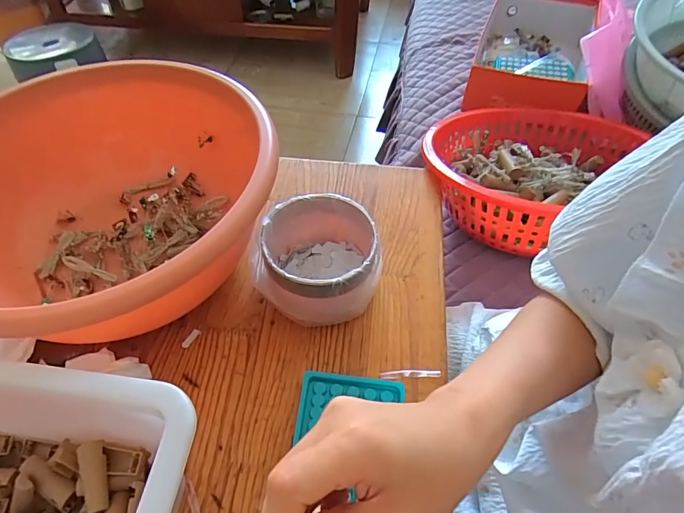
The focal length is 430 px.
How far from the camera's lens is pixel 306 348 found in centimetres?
43.8

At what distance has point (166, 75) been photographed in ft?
1.611

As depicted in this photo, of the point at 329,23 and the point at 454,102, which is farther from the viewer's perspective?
the point at 329,23

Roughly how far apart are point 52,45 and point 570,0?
1.443 m

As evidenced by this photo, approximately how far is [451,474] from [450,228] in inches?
20.20

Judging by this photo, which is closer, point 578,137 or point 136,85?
point 136,85

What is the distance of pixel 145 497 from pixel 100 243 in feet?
1.104

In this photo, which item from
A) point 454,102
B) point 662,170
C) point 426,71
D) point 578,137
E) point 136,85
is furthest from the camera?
point 426,71

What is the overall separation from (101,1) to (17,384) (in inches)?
93.69

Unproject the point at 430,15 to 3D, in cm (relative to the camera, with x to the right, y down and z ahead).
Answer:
(22.8, -62.8, 113.1)

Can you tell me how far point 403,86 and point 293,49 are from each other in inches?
37.56

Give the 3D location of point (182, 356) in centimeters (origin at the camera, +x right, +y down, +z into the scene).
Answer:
(-16.4, 10.2, 42.8)

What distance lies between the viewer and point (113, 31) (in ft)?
5.879

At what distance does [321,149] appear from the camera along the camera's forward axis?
154.0cm

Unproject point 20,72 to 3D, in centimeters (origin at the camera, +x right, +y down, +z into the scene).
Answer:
(-100.8, -57.5, 128.2)

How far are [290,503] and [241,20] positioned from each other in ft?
5.904

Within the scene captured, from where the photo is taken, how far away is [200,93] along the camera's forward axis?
0.503m

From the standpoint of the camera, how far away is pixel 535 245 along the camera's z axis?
1.840 ft

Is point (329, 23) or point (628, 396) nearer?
point (628, 396)

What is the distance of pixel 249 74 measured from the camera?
5.822ft

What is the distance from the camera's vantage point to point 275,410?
39.9 centimetres

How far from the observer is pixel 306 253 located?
49.1cm

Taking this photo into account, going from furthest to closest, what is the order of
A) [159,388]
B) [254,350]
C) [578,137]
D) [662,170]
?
[578,137]
[254,350]
[159,388]
[662,170]
